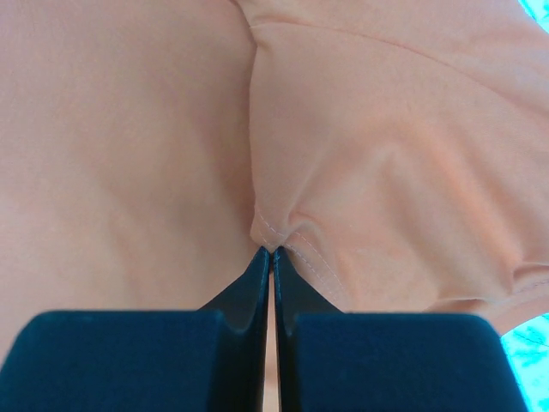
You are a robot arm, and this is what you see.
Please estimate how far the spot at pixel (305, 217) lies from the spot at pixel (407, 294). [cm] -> 7.9 cm.
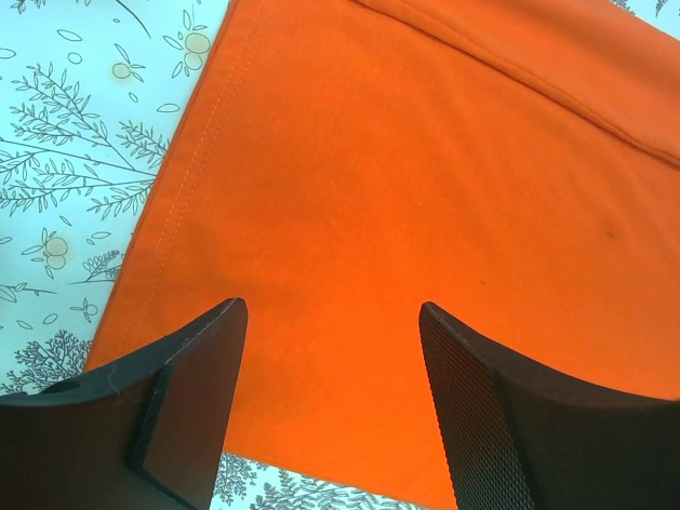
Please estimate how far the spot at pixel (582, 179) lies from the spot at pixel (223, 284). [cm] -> 24.2 cm.
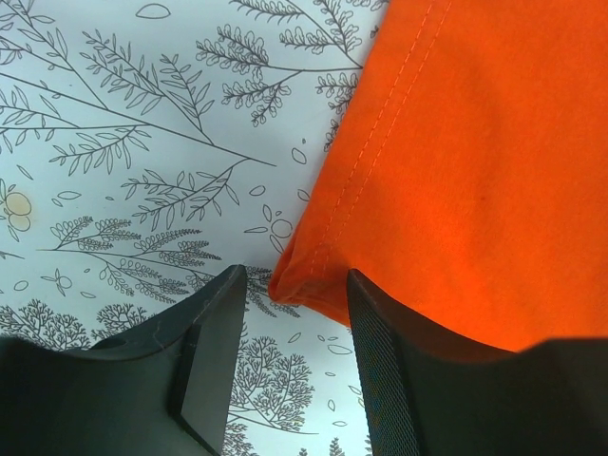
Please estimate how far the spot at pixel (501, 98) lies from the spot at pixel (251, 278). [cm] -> 11.6 cm.
